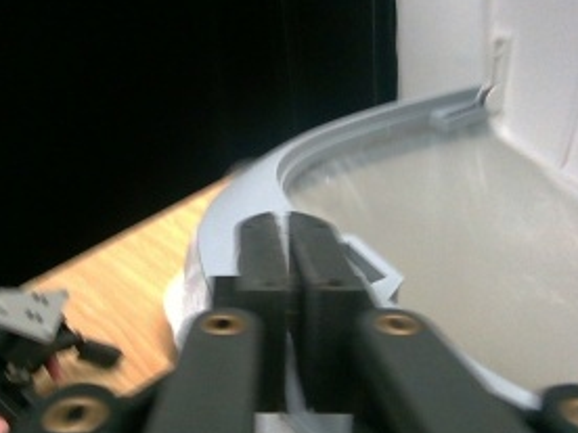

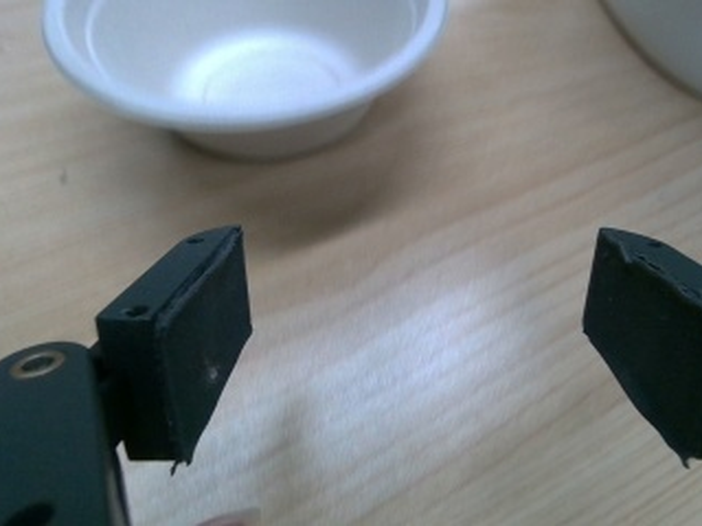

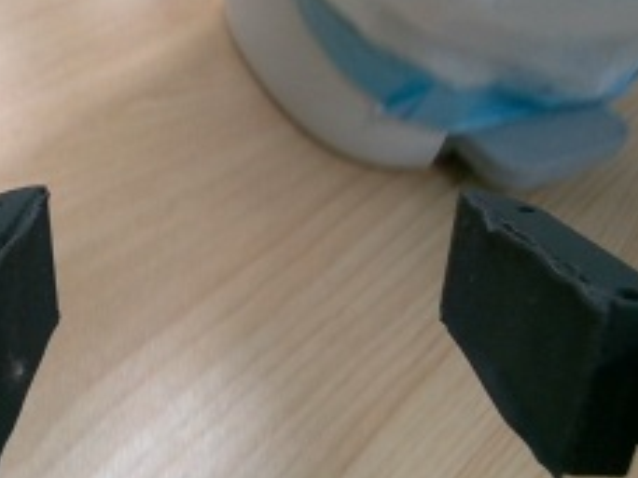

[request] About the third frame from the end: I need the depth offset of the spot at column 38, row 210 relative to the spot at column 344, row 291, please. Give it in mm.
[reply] The offset in depth of the spot at column 38, row 210 relative to the spot at column 344, row 291 is 1111mm.
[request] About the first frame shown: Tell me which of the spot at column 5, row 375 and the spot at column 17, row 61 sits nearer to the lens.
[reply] Out of the spot at column 5, row 375 and the spot at column 17, row 61, closest to the camera is the spot at column 5, row 375.
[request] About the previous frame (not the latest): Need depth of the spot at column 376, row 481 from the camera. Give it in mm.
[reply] From where the picture was taken, the spot at column 376, row 481 is about 124mm away.
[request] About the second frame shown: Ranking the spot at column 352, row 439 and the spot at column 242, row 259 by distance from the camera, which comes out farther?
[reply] Between the spot at column 242, row 259 and the spot at column 352, row 439, the one that lies farther from the camera is the spot at column 352, row 439.
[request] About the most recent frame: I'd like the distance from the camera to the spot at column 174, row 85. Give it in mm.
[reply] From where the picture was taken, the spot at column 174, row 85 is about 293mm away.
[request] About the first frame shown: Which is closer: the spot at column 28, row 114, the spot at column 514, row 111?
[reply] Of the spot at column 28, row 114 and the spot at column 514, row 111, nearest the camera position is the spot at column 514, row 111.
